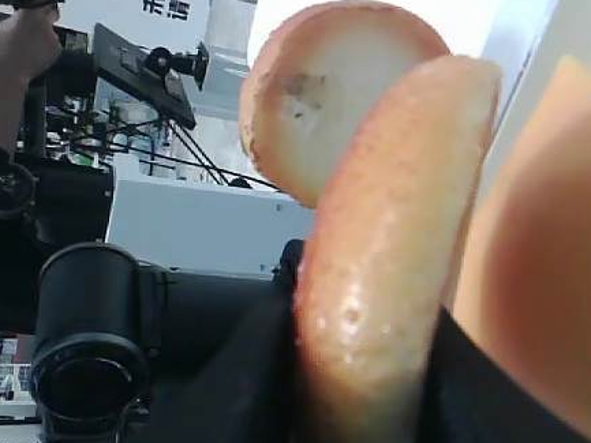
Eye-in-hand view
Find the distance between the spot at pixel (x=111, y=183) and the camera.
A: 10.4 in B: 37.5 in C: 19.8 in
B
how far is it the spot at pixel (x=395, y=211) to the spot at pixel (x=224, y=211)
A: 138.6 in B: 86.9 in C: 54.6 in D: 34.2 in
D
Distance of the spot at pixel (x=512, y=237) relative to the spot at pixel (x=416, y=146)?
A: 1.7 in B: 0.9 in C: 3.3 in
C
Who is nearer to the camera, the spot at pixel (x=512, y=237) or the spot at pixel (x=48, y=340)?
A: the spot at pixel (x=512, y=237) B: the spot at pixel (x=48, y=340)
A
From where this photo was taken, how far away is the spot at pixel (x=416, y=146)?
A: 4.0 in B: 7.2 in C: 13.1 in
A
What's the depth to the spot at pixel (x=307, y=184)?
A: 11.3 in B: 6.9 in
A
